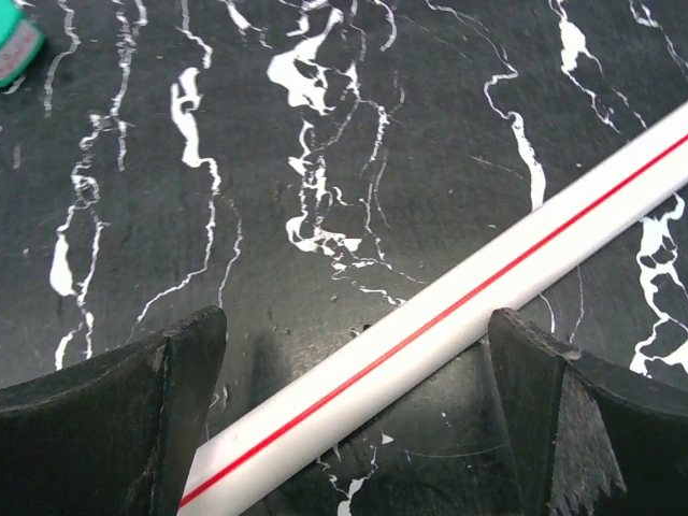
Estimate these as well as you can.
The pipe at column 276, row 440 lies to the gripper's left.
